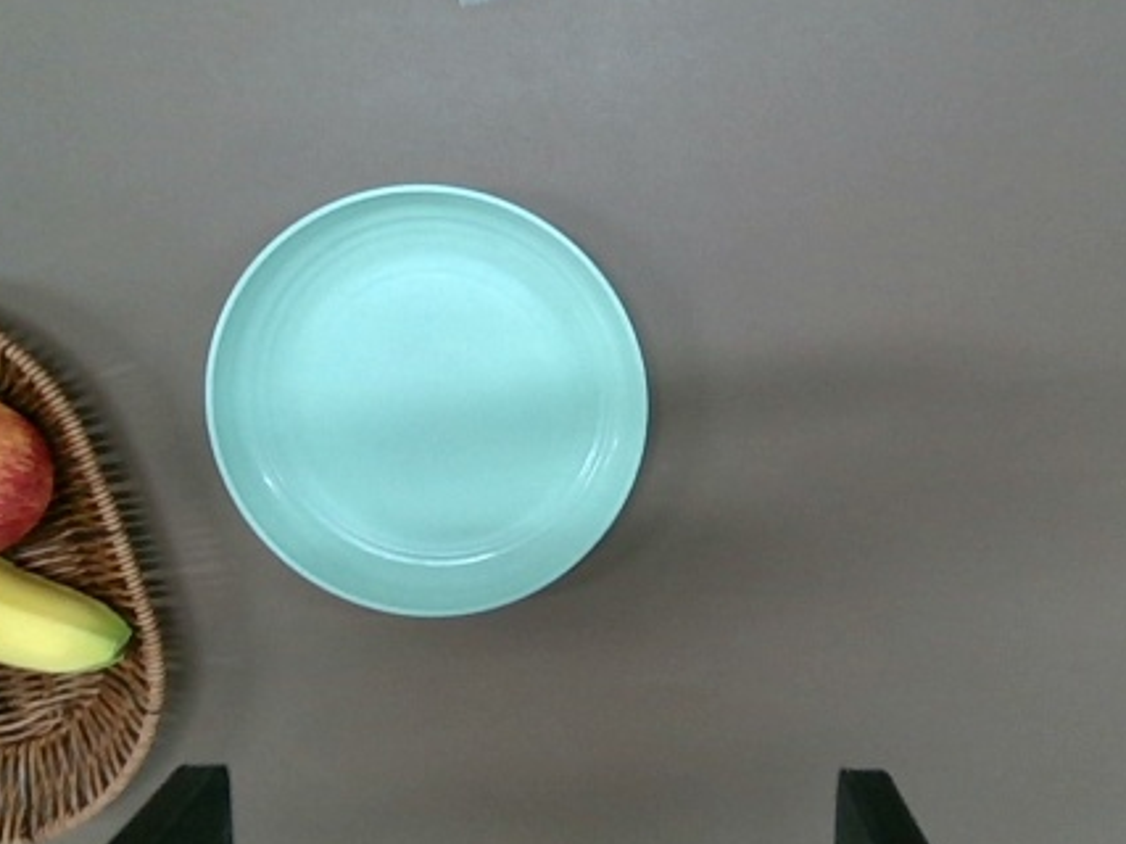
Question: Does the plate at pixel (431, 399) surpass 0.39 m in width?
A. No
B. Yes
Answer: A

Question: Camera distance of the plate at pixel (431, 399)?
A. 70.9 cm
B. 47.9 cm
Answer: B

